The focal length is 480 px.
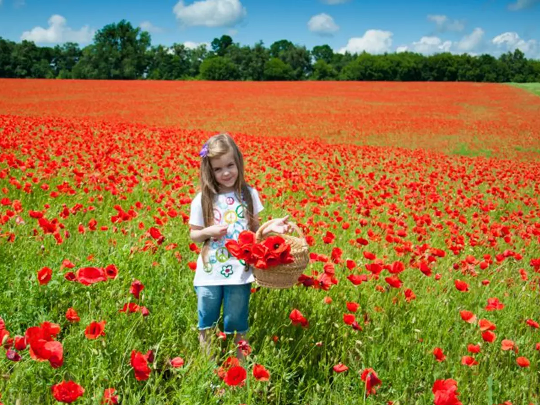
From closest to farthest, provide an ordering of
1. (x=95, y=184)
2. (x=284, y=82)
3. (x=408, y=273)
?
(x=408, y=273)
(x=95, y=184)
(x=284, y=82)

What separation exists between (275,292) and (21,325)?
1395mm

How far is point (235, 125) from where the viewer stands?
756 inches

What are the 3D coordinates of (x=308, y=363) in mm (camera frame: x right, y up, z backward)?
(201, -830, -2487)

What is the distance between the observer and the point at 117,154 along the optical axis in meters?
7.74

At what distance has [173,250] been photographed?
3.57m

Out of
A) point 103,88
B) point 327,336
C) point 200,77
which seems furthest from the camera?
point 200,77

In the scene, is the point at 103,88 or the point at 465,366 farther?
the point at 103,88

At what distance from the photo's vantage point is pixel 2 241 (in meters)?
3.09

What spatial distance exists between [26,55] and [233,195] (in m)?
72.3

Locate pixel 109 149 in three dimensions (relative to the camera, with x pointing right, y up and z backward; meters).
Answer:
(-2.53, 0.83, -7.68)

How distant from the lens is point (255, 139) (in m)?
12.1

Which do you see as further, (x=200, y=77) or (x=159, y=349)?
(x=200, y=77)

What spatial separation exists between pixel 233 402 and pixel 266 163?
6472mm

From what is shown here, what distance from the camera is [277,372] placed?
89.9 inches

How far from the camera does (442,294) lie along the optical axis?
3.38 metres

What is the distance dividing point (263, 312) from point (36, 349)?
145 centimetres

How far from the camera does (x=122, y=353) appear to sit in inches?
84.6

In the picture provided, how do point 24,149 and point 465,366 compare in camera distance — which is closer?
point 465,366

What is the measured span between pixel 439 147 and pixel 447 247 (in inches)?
513

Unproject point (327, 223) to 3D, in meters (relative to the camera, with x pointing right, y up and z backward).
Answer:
(0.60, -0.22, -5.01)

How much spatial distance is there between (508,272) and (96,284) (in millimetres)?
3508

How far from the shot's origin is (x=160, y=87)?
38.5 meters
